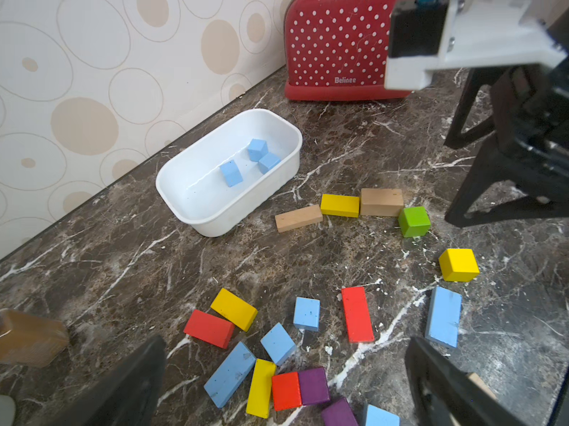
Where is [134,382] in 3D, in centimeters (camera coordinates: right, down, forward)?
(-4.6, 4.9, 7.5)

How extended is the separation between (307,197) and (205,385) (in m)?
0.291

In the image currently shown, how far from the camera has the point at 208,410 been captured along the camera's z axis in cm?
28.1

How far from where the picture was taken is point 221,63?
0.597 meters

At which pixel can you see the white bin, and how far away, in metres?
[205,225], 0.355 metres

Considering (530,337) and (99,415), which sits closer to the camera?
(99,415)

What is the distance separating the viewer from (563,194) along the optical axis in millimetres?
127

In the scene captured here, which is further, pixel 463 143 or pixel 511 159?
pixel 463 143

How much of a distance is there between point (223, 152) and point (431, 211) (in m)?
0.387

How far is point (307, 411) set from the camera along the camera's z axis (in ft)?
0.875

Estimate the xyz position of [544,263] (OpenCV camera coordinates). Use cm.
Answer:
(34.0, 6.2, 31.0)

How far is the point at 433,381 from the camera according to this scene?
78 millimetres

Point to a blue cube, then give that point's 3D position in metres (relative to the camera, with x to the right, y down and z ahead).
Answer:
(277,343), at (-0.008, 0.142, 0.279)

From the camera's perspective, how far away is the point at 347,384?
274mm

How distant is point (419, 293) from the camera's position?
0.313m

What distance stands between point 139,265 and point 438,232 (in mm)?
471

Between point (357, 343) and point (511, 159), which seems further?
point (357, 343)

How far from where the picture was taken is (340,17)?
16.64 inches

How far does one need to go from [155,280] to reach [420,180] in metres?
0.461
